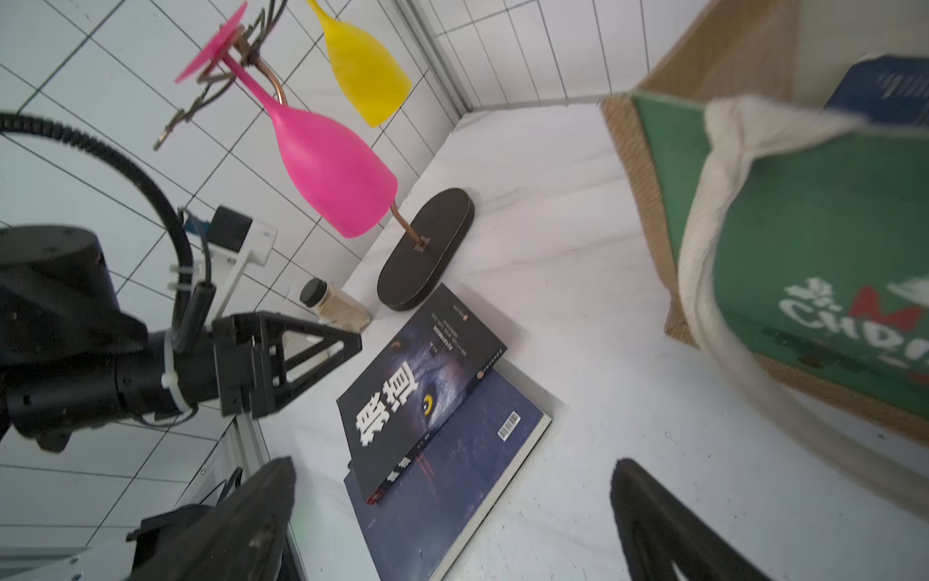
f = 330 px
Swiping the barcode toward the gripper: right or left, from the camera's view?
Answer:
left
Gripper's trailing side when heading for the barcode, camera view: right or left?
Answer:
left
